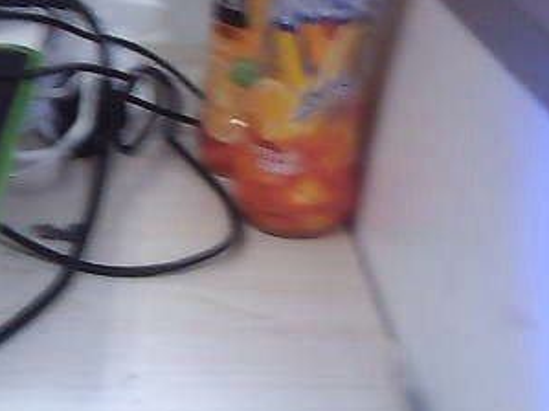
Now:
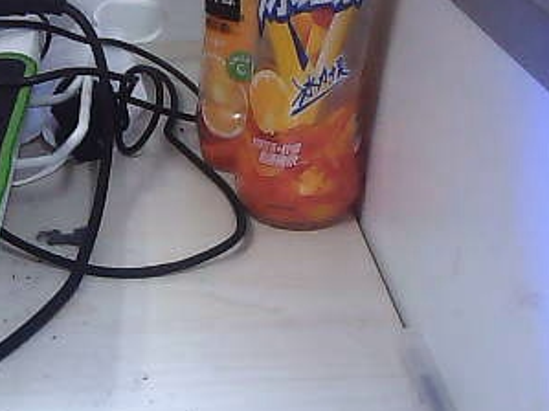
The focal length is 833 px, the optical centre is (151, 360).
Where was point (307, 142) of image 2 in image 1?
[306, 152]
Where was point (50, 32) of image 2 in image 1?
[53, 26]
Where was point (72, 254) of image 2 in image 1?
[65, 249]
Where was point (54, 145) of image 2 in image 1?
[52, 139]
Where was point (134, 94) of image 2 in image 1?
[134, 93]
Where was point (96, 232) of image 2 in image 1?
[89, 228]
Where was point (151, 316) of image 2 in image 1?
[141, 316]
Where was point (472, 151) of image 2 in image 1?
[470, 170]
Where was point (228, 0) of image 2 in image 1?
[234, 6]
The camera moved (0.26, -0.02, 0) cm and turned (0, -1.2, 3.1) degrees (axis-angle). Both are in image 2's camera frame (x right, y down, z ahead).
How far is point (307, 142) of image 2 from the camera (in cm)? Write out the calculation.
Match in image 1: (306, 152)
Lens distortion: small
Corrected for the turn = (306, 152) rotated by (0, 1.2, -3.1) degrees = (313, 143)
Disparity in x = 313 - 307 = 6 px, too small to triangulate
Depth ≈ 41.4 cm
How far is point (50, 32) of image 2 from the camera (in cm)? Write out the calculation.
Match in image 1: (53, 26)
Lens distortion: small
Corrected for the turn = (53, 26) rotated by (0, 1.2, -3.1) degrees = (53, 32)
Disparity in x = 53 - 50 = 3 px, too small to triangulate
Depth ≈ 51.2 cm
